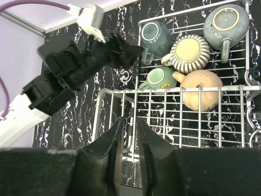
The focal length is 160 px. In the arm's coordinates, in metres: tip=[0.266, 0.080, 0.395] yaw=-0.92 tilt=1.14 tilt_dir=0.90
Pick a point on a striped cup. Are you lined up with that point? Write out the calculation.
Striped cup: at (187, 53)
Spot straight below the gripper: (190, 128)
Gap right in the picture ≈ 0.025 m
Gap up in the picture ≈ 0.182 m
Picture right, in the arm's axes = (cos(yaw), sin(yaw)) = (cos(-0.92), sin(-0.92)) = (0.606, -0.796)
Picture up, in the arm's axes = (-sin(yaw), cos(yaw)) = (0.796, 0.606)
Move = gap right × picture right + gap up × picture up = 0.025 × (0.606, -0.796) + 0.182 × (0.796, 0.606) = (0.160, 0.090) m
Goal = tip + move = (0.266, 0.080) + (0.160, 0.090) = (0.426, 0.170) m
Length of the move = √(0.160² + 0.090²) = 0.184 m
Lined up (within 0.02 m)? 0.184 ≥ 0.02, so no
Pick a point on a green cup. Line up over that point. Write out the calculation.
Green cup: at (160, 79)
Spot straight below the gripper: (190, 128)
Gap right in the picture ≈ -0.053 m
Gap up in the picture ≈ 0.133 m
Picture right, in the arm's axes = (cos(yaw), sin(yaw)) = (cos(-0.92), sin(-0.92)) = (0.606, -0.796)
Picture up, in the arm's axes = (-sin(yaw), cos(yaw)) = (0.796, 0.606)
Move = gap right × picture right + gap up × picture up = -0.053 × (0.606, -0.796) + 0.133 × (0.796, 0.606) = (0.074, 0.123) m
Goal = tip + move = (0.266, 0.080) + (0.074, 0.123) = (0.340, 0.203) m
Length of the move = √(0.074² + 0.123²) = 0.144 m
Already lined up (within 0.02 m)? 0.144 ≥ 0.02, so no
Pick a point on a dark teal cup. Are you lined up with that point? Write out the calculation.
Dark teal cup: at (156, 36)
Spot straight below the gripper: (190, 128)
Gap right in the picture ≈ -0.042 m
Gap up in the picture ≈ 0.229 m
Picture right, in the arm's axes = (cos(yaw), sin(yaw)) = (cos(-0.92), sin(-0.92)) = (0.606, -0.796)
Picture up, in the arm's axes = (-sin(yaw), cos(yaw)) = (0.796, 0.606)
Move = gap right × picture right + gap up × picture up = -0.042 × (0.606, -0.796) + 0.229 × (0.796, 0.606) = (0.157, 0.172) m
Goal = tip + move = (0.266, 0.080) + (0.157, 0.172) = (0.423, 0.252) m
Length of the move = √(0.157² + 0.172²) = 0.233 m
Lined up (within 0.02 m)? 0.233 ≥ 0.02, so no
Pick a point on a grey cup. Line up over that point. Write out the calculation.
Grey cup: at (225, 21)
Spot straight below the gripper: (190, 128)
Gap right in the picture ≈ 0.113 m
Gap up in the picture ≈ 0.232 m
Picture right, in the arm's axes = (cos(yaw), sin(yaw)) = (cos(-0.92), sin(-0.92)) = (0.606, -0.796)
Picture up, in the arm's axes = (-sin(yaw), cos(yaw)) = (0.796, 0.606)
Move = gap right × picture right + gap up × picture up = 0.113 × (0.606, -0.796) + 0.232 × (0.796, 0.606) = (0.253, 0.051) m
Goal = tip + move = (0.266, 0.080) + (0.253, 0.051) = (0.519, 0.131) m
Length of the move = √(0.253² + 0.051²) = 0.258 m
Already lined up (within 0.02 m)? 0.258 ≥ 0.02, so no
